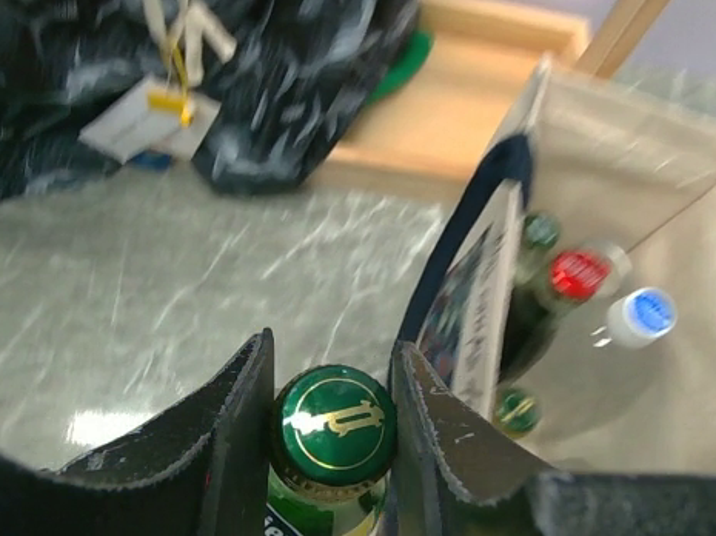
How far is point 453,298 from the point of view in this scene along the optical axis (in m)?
0.35

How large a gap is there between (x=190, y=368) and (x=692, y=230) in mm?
389

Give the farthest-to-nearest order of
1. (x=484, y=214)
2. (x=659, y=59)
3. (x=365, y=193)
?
1. (x=659, y=59)
2. (x=365, y=193)
3. (x=484, y=214)

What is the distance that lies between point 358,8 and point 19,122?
29.1 centimetres

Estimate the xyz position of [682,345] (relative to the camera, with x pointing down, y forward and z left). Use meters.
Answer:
(0.050, 0.381, -0.208)

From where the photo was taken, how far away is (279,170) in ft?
1.72

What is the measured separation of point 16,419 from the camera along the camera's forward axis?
465 millimetres

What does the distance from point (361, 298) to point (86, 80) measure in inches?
11.05

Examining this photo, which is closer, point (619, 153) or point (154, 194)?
point (619, 153)

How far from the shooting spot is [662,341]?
397mm

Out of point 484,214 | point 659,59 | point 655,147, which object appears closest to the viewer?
point 484,214

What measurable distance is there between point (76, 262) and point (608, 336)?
431 mm

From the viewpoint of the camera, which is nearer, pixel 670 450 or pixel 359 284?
pixel 670 450

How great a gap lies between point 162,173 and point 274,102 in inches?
5.35

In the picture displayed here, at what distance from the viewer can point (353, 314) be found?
0.54 m

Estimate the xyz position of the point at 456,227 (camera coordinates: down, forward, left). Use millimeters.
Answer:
(-24, 360, -59)

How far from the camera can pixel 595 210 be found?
0.43 metres

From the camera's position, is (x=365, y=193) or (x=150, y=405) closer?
(x=150, y=405)

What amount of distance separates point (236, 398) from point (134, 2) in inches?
16.66

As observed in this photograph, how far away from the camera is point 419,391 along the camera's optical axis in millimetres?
106

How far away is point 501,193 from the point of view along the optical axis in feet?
1.06

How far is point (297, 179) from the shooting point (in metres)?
0.54

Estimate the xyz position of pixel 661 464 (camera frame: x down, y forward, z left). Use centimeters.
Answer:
(12.7, 38.3, -19.7)
